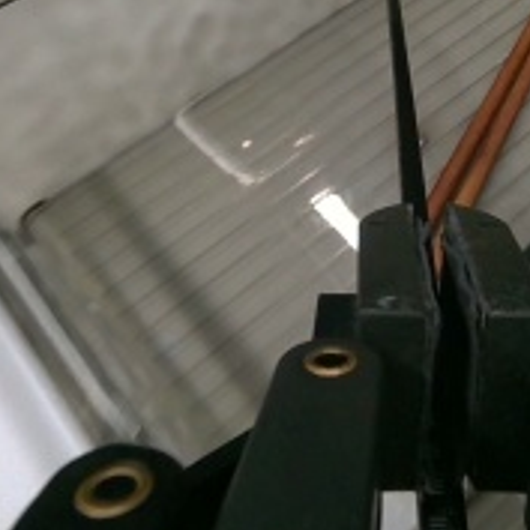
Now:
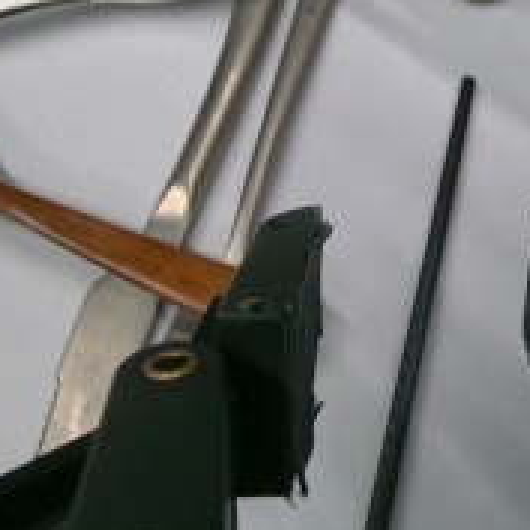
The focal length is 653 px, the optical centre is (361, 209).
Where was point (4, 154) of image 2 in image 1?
out of view
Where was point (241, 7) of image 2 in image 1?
out of view
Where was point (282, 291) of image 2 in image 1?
on the gripper
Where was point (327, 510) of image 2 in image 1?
out of view
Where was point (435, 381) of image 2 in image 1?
out of view
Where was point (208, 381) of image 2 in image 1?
on the gripper
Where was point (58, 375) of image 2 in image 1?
out of view
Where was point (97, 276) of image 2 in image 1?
out of view
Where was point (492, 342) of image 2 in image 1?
out of view
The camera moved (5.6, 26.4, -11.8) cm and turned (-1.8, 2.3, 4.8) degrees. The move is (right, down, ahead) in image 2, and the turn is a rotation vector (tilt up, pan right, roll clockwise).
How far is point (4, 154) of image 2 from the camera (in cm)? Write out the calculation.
Match in image 1: out of view, so can't triangulate
Depth: about 20.2 cm
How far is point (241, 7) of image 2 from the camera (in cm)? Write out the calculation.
Match in image 1: out of view, so can't triangulate
Depth: about 22.2 cm
